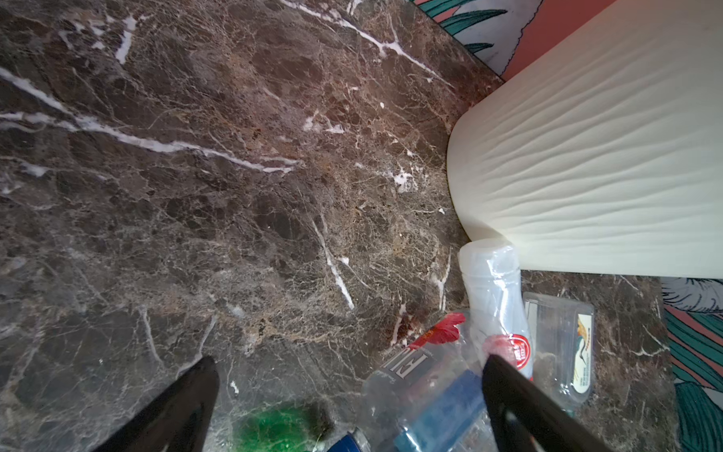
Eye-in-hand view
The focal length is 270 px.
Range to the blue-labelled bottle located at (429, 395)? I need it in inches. 8.1 in
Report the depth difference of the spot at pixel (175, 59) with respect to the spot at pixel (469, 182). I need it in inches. -4.2 in
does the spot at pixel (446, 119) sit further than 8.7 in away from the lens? yes
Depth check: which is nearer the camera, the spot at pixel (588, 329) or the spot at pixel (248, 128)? the spot at pixel (248, 128)
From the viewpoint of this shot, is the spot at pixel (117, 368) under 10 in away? yes
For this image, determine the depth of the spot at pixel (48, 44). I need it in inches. 6.7 in
